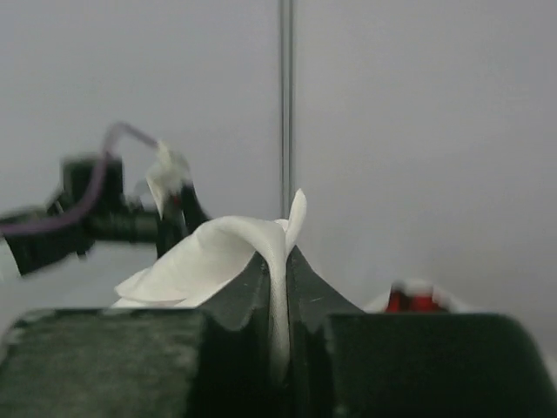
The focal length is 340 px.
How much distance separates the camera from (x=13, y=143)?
569 millimetres

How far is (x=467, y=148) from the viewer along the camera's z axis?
53.4 cm

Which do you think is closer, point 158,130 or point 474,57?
point 474,57

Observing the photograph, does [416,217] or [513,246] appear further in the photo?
[416,217]

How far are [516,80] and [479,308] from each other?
1.243ft

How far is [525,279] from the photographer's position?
52.0 centimetres

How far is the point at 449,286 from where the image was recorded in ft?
2.092

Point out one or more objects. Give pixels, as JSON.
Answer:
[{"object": "white cloth", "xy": [218, 252]}]

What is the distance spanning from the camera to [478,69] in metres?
0.493

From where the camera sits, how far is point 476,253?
573mm

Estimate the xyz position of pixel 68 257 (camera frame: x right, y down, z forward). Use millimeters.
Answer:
(-267, 57, 420)

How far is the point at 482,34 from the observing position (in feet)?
1.572

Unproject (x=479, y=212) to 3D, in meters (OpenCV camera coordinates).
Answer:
(0.319, 0.003, 0.548)

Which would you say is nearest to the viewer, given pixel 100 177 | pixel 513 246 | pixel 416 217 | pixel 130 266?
pixel 100 177

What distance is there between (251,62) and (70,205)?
1.695ft

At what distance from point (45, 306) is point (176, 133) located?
45.4 centimetres

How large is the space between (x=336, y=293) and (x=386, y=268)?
2.331 feet

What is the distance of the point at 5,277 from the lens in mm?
376
